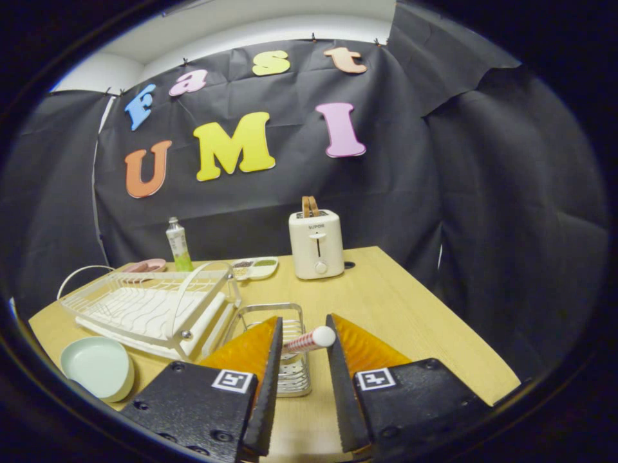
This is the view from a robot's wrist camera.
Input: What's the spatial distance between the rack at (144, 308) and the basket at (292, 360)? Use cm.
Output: About 37.8 centimetres.
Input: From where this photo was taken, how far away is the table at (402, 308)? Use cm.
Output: About 31.5 centimetres.
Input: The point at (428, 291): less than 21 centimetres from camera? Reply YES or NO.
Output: NO.
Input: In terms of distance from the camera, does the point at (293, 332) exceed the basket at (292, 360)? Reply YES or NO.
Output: YES.
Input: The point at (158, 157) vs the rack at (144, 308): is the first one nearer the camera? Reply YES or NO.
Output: NO.
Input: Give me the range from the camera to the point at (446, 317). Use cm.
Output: About 25.4 centimetres.
